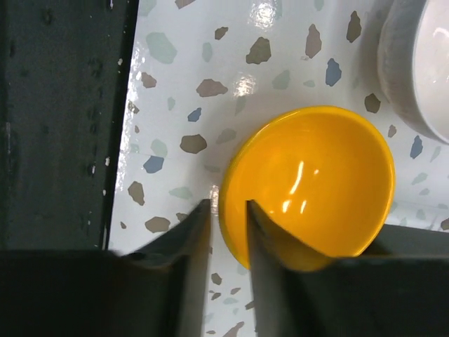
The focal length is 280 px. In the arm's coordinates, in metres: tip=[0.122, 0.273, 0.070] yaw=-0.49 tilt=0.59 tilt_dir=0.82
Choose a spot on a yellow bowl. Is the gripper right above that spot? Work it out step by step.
Yellow bowl: pixel (317, 168)
Spot straight below the gripper: (225, 201)
Offset right in the picture ≈ 0.072 m
Offset up in the picture ≈ 0.005 m
Picture right, in the arm's axes = (cos(yaw), sin(yaw)) = (cos(-0.49), sin(-0.49)) = (0.882, -0.471)
Picture up, in the arm's axes = (-sin(yaw), cos(yaw)) = (0.471, 0.882)
Move = offset right × picture right + offset up × picture up = 0.072 × (0.882, -0.471) + 0.005 × (0.471, 0.882) = (0.066, -0.030) m
New position = tip + move = (0.122, 0.273) + (0.066, -0.030) = (0.188, 0.243) m
Distance to move = √(0.066² + (-0.030)²) = 0.072 m
Lined up (within 0.02 m)? 0.072 ≥ 0.02, so no
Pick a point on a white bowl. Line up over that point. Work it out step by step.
White bowl: pixel (414, 43)
Spot straight below the gripper: (225, 201)
Offset right in the picture ≈ 0.091 m
Offset up in the picture ≈ 0.082 m
Picture right, in the arm's axes = (cos(yaw), sin(yaw)) = (cos(-0.49), sin(-0.49)) = (0.882, -0.471)
Picture up, in the arm's axes = (-sin(yaw), cos(yaw)) = (0.471, 0.882)
Move = offset right × picture right + offset up × picture up = 0.091 × (0.882, -0.471) + 0.082 × (0.471, 0.882) = (0.119, 0.029) m
New position = tip + move = (0.122, 0.273) + (0.119, 0.029) = (0.241, 0.302) m
Distance to move = √(0.119² + 0.029²) = 0.122 m
Lined up to begin with (within 0.02 m)? 0.122 ≥ 0.02, so no
